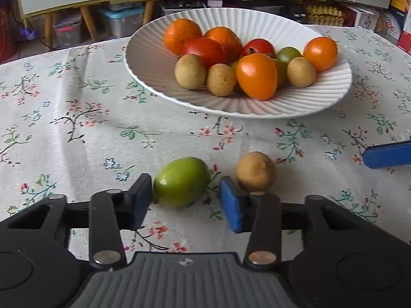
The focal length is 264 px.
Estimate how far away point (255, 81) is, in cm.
19.3
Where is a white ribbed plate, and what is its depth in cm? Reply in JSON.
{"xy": [151, 69], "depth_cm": 21.9}
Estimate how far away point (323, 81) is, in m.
0.208
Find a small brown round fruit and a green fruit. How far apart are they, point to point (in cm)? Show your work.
Small brown round fruit: pixel (255, 170), depth ≈ 15.3 cm
Green fruit: pixel (180, 180), depth ≈ 14.4 cm
Offset across the image ≈ 4.5 cm
Depth offset = 15.3 - 14.4 = 0.9 cm
Total distance = sqrt(offset across the image^2 + depth offset^2) = sqrt(4.5^2 + 0.9^2) = 4.6 cm
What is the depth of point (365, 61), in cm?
32.6
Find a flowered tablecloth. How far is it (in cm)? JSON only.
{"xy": [16, 125], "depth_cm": 20.8}
